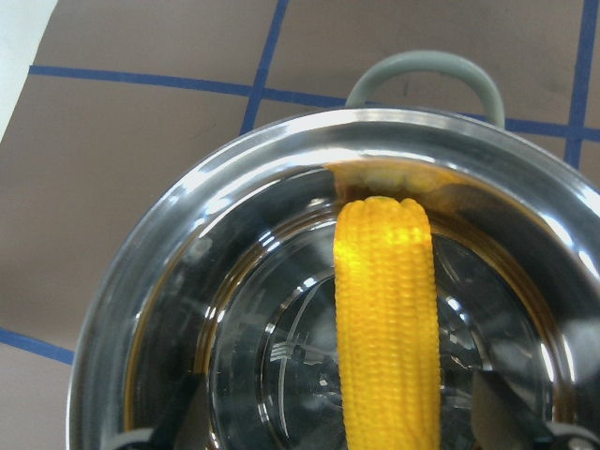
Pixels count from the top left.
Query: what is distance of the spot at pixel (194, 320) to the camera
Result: ~23.5 centimeters.
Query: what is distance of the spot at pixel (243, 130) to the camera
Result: ~34.9 centimeters.
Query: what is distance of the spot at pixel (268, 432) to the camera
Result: ~25.5 centimeters.
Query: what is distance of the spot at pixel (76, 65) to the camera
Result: ~40.3 centimeters.
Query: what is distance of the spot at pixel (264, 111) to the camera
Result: ~34.9 centimeters.
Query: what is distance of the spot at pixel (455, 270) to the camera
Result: ~23.9 centimeters.
